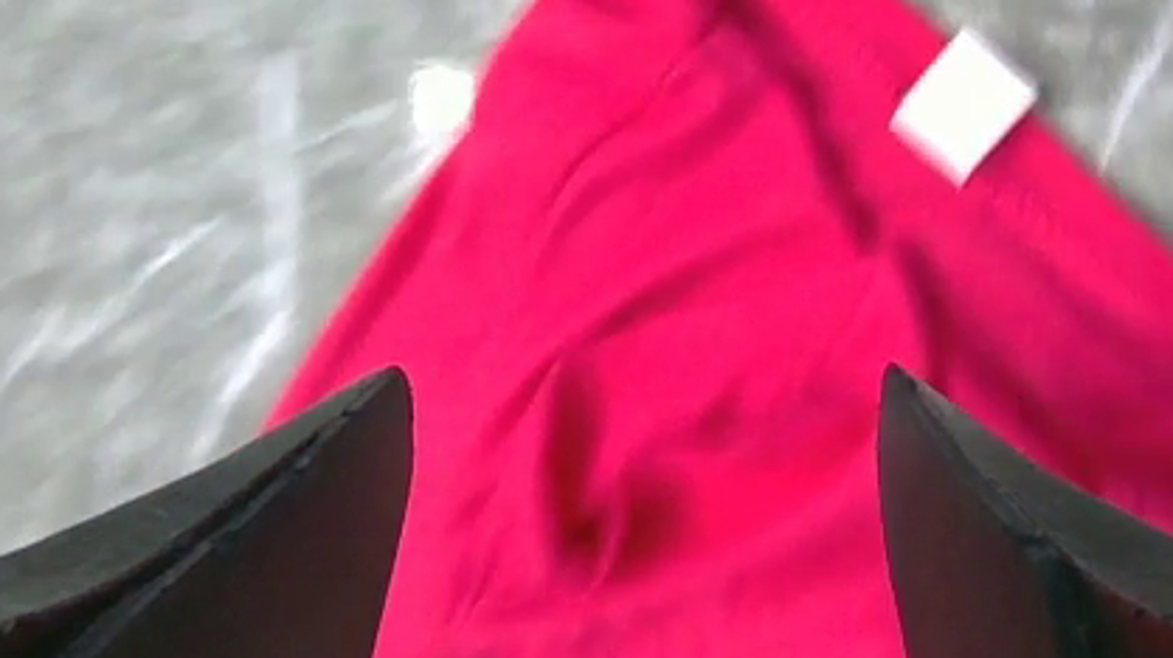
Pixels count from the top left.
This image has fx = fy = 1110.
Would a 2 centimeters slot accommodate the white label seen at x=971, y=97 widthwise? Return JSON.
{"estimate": false}
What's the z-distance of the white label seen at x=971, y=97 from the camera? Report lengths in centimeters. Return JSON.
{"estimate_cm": 28.7}
